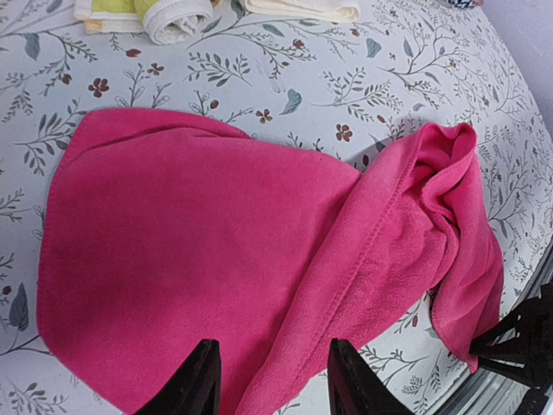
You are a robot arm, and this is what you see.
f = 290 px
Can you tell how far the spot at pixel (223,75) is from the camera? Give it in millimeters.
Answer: Approximately 213 mm.
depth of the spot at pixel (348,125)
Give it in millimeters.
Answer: Approximately 238 mm.
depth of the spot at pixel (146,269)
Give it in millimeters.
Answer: Approximately 167 mm.
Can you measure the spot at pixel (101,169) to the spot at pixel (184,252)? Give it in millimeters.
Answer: Approximately 78 mm.
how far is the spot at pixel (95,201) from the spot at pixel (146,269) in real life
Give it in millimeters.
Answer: Approximately 54 mm.
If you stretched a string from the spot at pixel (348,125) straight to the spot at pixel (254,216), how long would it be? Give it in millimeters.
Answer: Approximately 114 mm.
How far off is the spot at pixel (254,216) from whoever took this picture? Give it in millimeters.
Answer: Approximately 199 mm.
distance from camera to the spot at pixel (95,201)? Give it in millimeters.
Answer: Approximately 164 mm.
